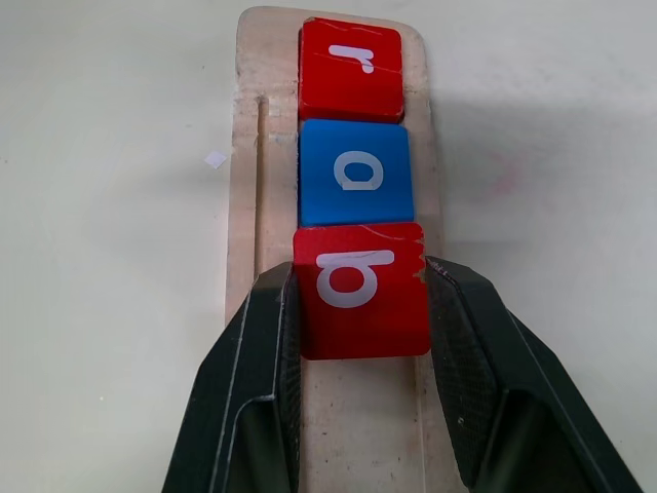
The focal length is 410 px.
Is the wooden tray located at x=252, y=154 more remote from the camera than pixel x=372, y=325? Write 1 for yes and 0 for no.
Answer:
1
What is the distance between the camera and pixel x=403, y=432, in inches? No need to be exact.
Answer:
Approx. 4 inches
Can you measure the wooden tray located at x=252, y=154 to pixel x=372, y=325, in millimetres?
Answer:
Approx. 66 millimetres
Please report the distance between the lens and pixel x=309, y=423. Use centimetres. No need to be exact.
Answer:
Approx. 11 centimetres
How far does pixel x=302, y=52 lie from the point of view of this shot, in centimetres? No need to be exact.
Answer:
Approx. 13 centimetres
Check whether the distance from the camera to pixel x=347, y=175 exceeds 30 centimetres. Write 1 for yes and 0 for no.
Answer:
0
